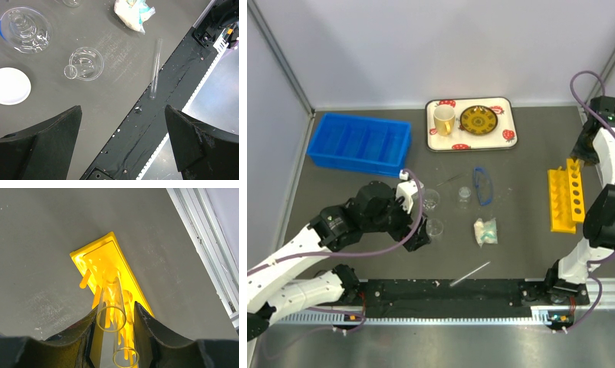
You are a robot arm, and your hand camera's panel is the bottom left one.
Query: Work out how far left or right the yellow rack at pixel (94, 259) is from the claw.
A. 4.2 centimetres right
B. 4.2 centimetres left
Result: B
Query: how far forward must the claw go to be level with the yellow rack at pixel (94, 259)
A. 10.9 centimetres
B. 6.6 centimetres
C. 4.0 centimetres
Result: A
